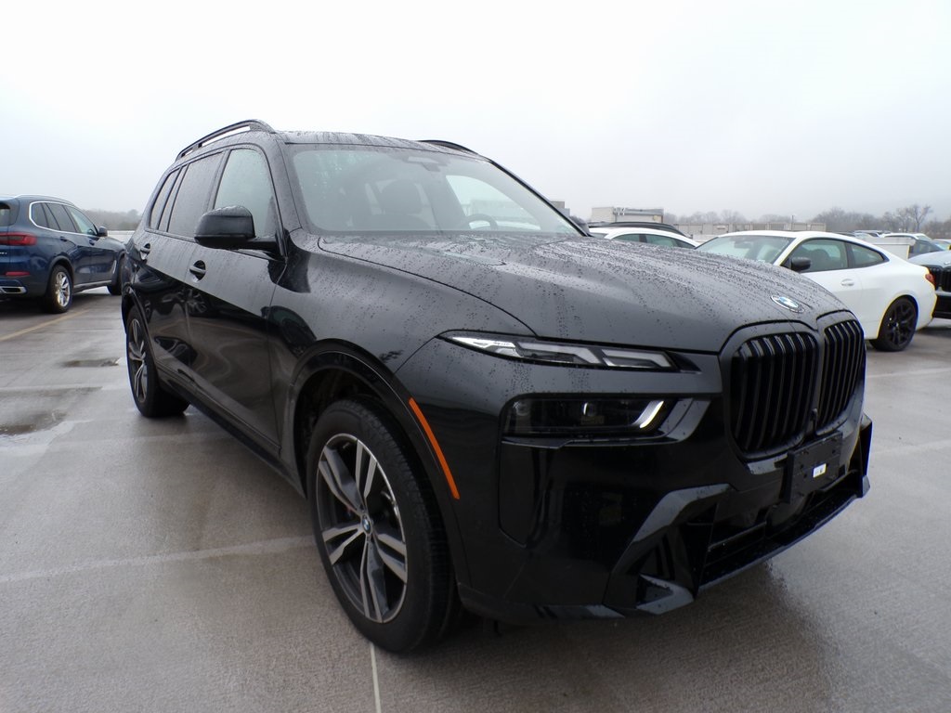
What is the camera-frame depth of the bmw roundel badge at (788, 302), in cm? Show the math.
Edge pixels: (770, 295), (801, 309)
Actual size parallel to the image plane ≈ 9.5 cm
Size in pixels = √((801 − 770)² + (309 − 295)²) = 34 px
Focal length ≈ 660 px
Distance from the camera = focal length × actual size ÷ size in pixels = 660 × 9.5 ÷ 34 = 184.4 cm
